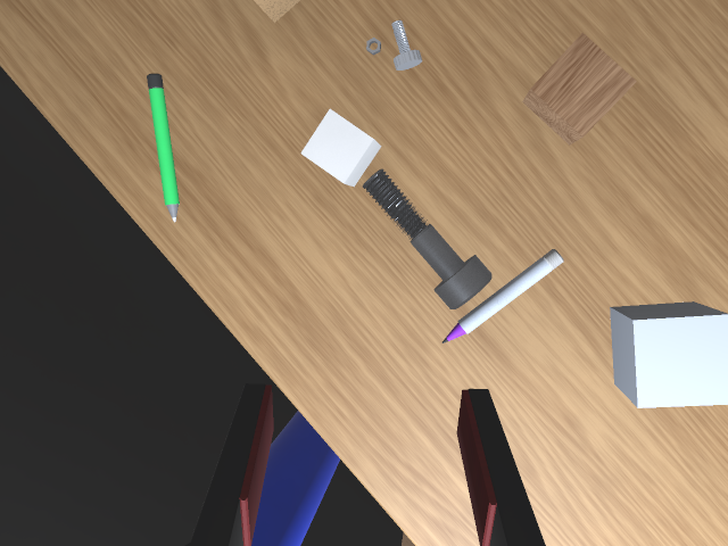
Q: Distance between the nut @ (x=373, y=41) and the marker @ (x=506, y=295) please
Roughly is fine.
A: 20 cm.
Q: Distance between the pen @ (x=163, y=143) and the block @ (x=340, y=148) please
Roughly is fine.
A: 14 cm.
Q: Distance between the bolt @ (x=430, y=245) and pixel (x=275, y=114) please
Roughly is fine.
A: 15 cm.
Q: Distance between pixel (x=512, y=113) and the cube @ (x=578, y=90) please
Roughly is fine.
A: 6 cm.
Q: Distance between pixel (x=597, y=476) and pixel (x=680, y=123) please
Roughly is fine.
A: 25 cm.
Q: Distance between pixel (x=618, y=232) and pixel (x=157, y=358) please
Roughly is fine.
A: 84 cm.
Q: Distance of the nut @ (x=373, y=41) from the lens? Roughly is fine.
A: 43 cm.
